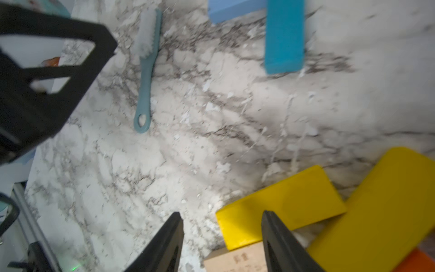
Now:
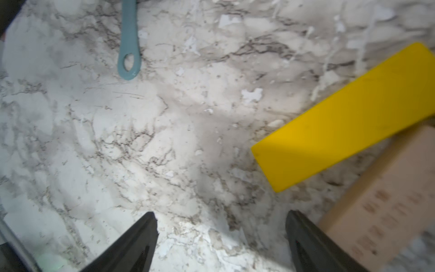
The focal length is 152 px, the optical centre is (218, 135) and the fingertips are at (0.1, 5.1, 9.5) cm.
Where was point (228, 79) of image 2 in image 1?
[208, 151]
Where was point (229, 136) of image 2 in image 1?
[206, 194]
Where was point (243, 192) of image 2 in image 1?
[212, 240]
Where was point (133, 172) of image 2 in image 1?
[137, 206]
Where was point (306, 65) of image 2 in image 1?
[260, 154]
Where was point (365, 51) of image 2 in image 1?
[298, 154]
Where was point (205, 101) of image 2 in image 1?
[192, 163]
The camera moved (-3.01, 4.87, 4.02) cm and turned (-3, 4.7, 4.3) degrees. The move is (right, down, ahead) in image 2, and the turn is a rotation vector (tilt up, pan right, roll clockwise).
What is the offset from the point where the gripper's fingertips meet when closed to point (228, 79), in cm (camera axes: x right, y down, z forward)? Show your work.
Same point in image 1: (208, 151)
Lens distortion: small, but non-square pixels can throw off triangulation
Depth ≈ 11.8 cm
Right of the camera ≈ 0.8 cm
Down from the camera ≈ -4.0 cm
Offset = (right, down, depth) − fingertips = (0.8, -4.0, 11.8) − (0.1, 5.1, 9.5) = (0.7, -9.1, 2.3) cm
Would closing now pinch that exact spot? no
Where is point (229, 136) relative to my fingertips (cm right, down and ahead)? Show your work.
Same point in image 1: (206, 194)
Lens distortion: small, but non-square pixels can throw off triangulation
Depth ≈ 11.7 cm
Right of the camera = (x − centre x) × depth / focal length = (229 − 218) × 11.7 / 152 = 0.8 cm
Down from the camera = (y − centre y) × depth / focal length = (136 − 135) × 11.7 / 152 = 0.1 cm
Offset = (right, down, depth) − fingertips = (0.8, 0.1, 11.7) − (0.1, 5.1, 9.5) = (0.7, -5.0, 2.2) cm
Would closing now pinch that exact spot? no
